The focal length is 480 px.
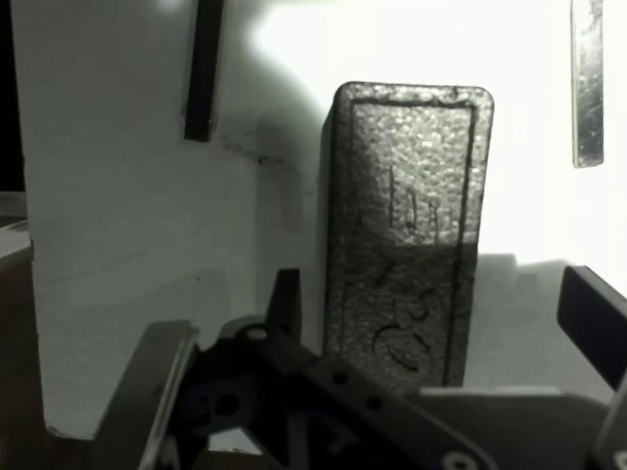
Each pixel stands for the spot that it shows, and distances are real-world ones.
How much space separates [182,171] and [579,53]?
0.156 m

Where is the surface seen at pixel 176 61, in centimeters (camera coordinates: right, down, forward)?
(-5.3, -6.8, 19.2)

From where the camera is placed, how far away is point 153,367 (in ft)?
0.336

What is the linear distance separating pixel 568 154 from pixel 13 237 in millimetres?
1107

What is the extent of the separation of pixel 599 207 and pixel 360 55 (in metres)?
0.106

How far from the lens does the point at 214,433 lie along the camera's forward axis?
0.119 meters

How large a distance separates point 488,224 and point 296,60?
97 mm

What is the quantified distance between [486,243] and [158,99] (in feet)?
0.467

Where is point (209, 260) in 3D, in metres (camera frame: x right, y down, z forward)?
(-0.043, 0.011, 0.205)

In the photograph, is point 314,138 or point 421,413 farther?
point 314,138

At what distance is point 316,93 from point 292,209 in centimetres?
4.6

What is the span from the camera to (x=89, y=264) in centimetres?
21.5

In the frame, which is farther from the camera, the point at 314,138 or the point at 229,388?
the point at 314,138

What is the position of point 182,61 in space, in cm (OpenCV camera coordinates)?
(-5.1, -6.8, 19.2)

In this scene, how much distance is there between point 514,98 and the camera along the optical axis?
171mm

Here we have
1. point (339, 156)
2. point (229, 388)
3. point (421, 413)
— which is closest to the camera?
point (421, 413)

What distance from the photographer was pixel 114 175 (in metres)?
0.205

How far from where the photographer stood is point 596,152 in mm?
168

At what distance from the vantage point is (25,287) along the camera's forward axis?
2.544ft

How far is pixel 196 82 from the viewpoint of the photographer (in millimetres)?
191

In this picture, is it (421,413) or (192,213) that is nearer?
(421,413)

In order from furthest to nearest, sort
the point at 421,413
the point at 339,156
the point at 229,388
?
the point at 339,156, the point at 229,388, the point at 421,413

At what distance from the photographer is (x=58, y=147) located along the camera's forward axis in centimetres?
20.7
